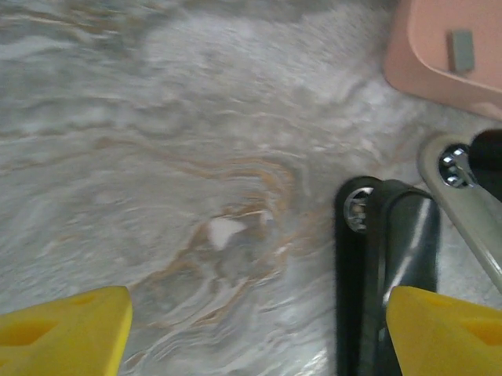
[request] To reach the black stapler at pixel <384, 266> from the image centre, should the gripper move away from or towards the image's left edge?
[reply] Away from
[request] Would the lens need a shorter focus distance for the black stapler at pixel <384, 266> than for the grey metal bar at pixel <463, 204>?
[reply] Yes
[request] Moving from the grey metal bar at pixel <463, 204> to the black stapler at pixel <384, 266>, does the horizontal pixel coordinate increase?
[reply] No
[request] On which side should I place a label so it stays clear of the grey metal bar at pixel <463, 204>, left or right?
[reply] Left
